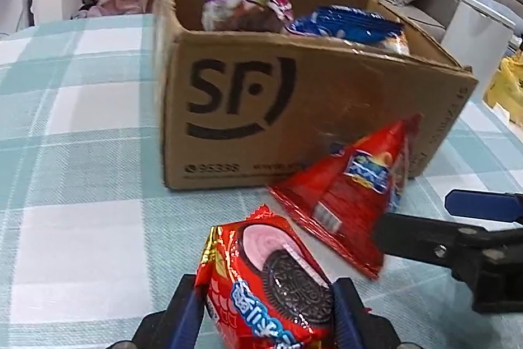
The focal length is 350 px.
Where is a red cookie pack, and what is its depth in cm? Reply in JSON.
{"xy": [268, 303], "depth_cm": 10.3}
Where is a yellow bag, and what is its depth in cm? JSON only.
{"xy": [517, 86], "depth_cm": 78.7}
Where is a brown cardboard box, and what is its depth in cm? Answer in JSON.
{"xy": [252, 108], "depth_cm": 20.7}
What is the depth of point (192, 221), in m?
0.24
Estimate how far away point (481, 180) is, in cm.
35.5
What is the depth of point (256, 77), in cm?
19.1
